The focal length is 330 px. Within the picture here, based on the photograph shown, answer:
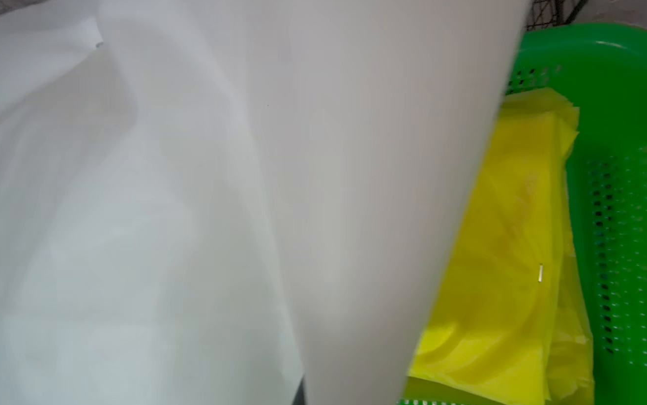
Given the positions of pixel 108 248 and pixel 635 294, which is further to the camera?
pixel 635 294

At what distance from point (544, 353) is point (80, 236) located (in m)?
0.252

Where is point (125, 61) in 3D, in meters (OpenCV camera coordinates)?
(-0.057, -0.038, 0.099)

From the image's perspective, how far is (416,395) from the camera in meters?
0.265

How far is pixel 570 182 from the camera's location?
0.257 meters

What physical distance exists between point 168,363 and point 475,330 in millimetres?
195

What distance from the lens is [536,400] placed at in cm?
20.9

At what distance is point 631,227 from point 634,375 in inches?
3.70

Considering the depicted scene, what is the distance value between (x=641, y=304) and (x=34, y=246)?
326 millimetres

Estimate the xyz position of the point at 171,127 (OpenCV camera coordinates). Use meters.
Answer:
(-0.042, -0.020, 0.094)

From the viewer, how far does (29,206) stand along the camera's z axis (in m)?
0.108

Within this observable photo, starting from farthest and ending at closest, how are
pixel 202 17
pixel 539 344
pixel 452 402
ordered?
pixel 452 402, pixel 539 344, pixel 202 17

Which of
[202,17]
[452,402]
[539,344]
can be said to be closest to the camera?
[202,17]

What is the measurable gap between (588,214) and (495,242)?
3.94 inches

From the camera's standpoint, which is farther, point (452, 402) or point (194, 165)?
point (452, 402)

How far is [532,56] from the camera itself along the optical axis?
0.199 meters

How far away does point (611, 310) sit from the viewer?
9.35 inches

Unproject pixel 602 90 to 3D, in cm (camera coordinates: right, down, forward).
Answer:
(17.9, -6.7, 20.0)

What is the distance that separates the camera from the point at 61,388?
10.8cm

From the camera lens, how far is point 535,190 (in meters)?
0.207

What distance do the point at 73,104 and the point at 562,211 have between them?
26.2 cm

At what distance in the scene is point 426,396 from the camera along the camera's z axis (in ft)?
0.861
